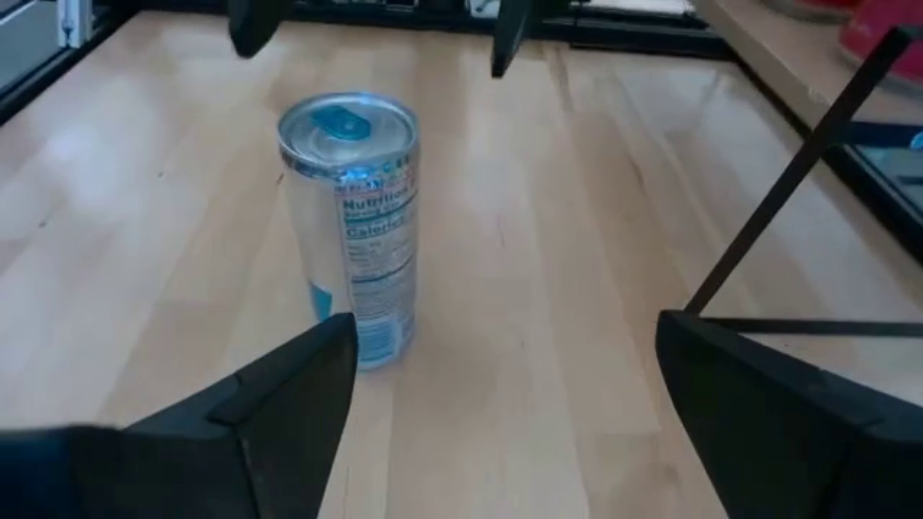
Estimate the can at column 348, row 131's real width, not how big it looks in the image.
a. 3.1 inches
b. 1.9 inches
b.

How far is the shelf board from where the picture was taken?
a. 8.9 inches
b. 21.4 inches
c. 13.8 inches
a.

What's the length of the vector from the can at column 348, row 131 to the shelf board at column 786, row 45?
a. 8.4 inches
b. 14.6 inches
a.

